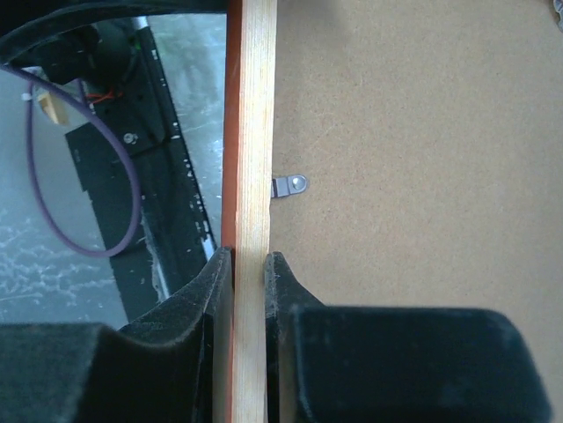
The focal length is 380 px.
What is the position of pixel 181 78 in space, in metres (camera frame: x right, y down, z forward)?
(-0.099, -0.131, 0.374)

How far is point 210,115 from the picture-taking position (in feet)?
1.215

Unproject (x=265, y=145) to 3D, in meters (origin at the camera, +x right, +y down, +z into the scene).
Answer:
(-0.006, -0.024, 0.142)

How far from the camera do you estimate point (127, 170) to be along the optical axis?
37.4 cm

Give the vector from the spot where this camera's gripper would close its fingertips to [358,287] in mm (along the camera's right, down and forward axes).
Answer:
(49, 19, 38)

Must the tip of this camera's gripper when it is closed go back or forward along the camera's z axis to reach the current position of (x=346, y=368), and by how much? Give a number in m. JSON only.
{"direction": "back", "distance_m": 0.118}

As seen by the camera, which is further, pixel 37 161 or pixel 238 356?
pixel 37 161

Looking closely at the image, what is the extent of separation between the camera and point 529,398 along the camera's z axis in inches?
1.19

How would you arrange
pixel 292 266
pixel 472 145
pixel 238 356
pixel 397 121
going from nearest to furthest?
pixel 238 356 → pixel 292 266 → pixel 397 121 → pixel 472 145

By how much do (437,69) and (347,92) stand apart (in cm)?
6.2

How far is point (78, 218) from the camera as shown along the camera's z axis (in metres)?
0.402

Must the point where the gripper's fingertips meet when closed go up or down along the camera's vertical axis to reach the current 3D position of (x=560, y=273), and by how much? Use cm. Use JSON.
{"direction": "down", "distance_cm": 2.3}

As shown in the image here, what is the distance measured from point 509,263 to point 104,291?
37.3cm

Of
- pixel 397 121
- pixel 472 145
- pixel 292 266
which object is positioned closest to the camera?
pixel 292 266

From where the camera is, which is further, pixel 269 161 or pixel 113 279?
pixel 113 279

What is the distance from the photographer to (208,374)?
0.074m

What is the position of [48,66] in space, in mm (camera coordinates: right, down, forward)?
(-181, -113, 287)

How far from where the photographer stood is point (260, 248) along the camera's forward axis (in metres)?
0.141

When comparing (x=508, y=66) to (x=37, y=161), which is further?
(x=37, y=161)

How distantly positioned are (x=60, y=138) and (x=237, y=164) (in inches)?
13.73

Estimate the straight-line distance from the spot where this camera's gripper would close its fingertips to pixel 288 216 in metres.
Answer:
0.029

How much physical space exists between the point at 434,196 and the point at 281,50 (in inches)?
4.35

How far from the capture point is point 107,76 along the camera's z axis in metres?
0.350

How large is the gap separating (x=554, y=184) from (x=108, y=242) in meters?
0.391

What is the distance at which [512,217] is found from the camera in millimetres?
235

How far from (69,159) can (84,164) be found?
0.061 feet

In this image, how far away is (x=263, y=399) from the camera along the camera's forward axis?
0.450ft
